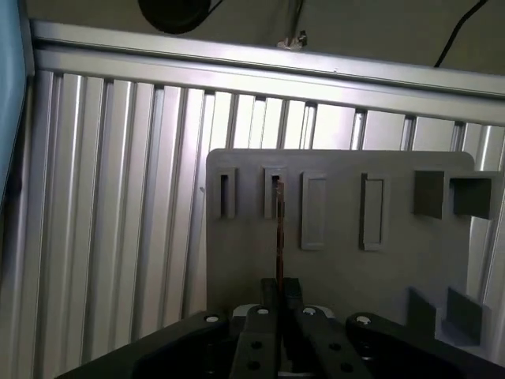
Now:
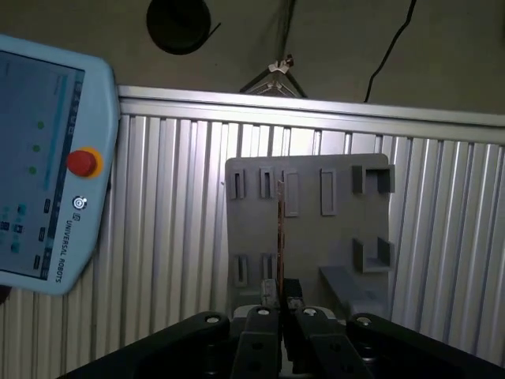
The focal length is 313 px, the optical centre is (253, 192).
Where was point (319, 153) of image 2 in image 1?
[362, 147]
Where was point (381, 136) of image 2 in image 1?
[463, 123]
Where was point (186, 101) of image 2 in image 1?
[147, 54]
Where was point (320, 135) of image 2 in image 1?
[364, 117]
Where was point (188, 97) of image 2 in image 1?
[152, 47]
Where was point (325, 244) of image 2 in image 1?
[364, 295]
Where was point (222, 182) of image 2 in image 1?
[202, 187]
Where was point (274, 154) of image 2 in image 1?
[287, 144]
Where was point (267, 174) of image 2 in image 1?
[275, 178]
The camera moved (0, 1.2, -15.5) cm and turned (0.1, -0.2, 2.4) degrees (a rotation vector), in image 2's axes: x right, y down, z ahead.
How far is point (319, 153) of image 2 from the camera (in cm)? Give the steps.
Same point in image 1: (362, 147)
Lens distortion: small
Corrected for the turn = (362, 147) rotated by (-0.1, 0.2, -2.4) degrees = (361, 143)
Parallax in x = 361 − 319 = 42 px
Pixels from centre = 361 − 253 = 108 px
Depth = (focal length × move right − pixels from centre × move ahead) / parallax = (313 × 0 − 108 × (-15.5)) / 42 = (0 − (-1674)) / 42 = 1674 / 42 = 39.9 cm
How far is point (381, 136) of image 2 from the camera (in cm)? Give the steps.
Same point in image 1: (463, 123)
Lens distortion: small
Corrected for the turn = (463, 123) rotated by (-0.1, 0.2, -2.4) degrees = (461, 115)
Parallax in x = 461 − 381 = 80 px
Pixels from centre = 461 − 253 = 208 px
Depth = (focal length × move right − pixels from centre × move ahead) / parallax = (313 × 0 − 208 × (-15.5)) / 80 = (0 − (-3224)) / 80 = 3224 / 80 = 40.3 cm
